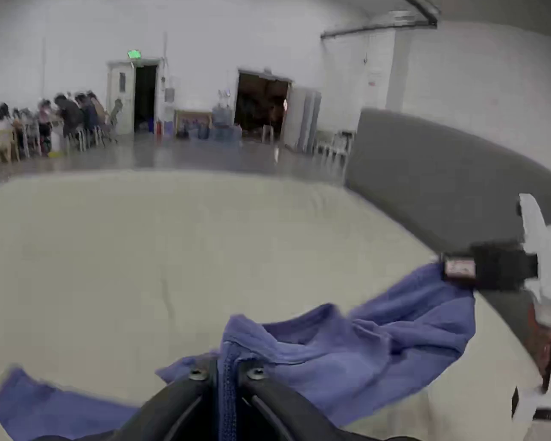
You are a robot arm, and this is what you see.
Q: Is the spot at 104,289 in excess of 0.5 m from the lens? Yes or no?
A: no
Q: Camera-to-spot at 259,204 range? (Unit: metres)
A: 0.89 m
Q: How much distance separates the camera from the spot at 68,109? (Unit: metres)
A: 2.86 m
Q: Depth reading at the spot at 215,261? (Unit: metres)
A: 0.51 m
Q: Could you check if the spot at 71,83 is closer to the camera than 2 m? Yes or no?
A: no
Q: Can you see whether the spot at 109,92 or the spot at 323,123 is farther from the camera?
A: the spot at 323,123
